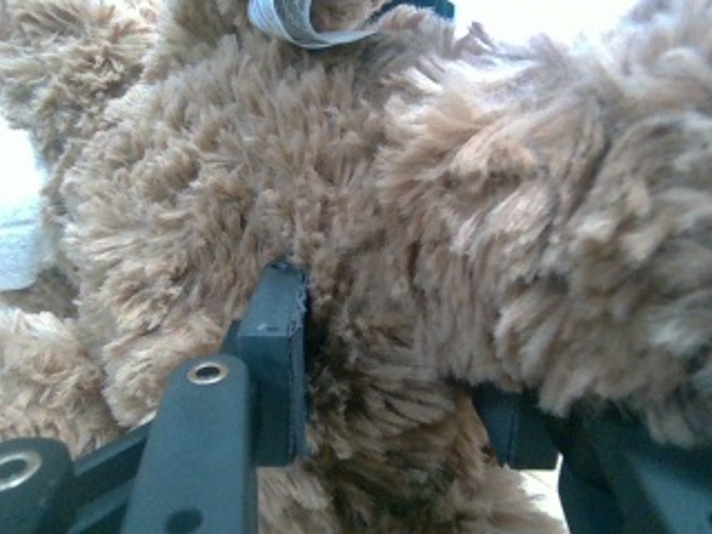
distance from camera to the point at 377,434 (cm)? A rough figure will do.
It's roughly 9 centimetres from the lens.
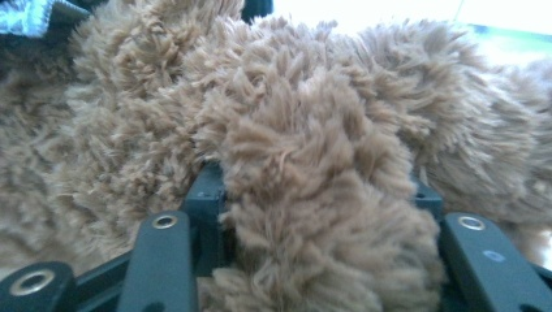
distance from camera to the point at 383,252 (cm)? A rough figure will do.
It's roughly 6 centimetres from the lens.
